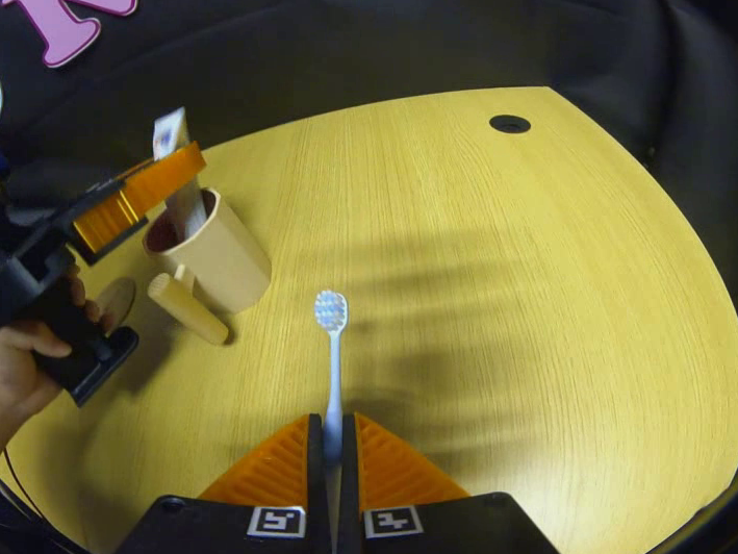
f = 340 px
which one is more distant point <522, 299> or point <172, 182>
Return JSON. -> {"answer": "point <522, 299>"}
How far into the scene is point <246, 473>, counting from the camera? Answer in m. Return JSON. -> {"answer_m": 0.084}
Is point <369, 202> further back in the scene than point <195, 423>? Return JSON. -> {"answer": true}
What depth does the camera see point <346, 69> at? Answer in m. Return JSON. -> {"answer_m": 0.388}
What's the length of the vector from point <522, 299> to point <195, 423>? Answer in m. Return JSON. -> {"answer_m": 0.282}
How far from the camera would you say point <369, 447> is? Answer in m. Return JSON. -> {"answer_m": 0.108}
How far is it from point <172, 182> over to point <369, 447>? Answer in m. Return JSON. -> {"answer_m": 0.200}
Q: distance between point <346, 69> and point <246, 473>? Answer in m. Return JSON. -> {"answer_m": 0.507}
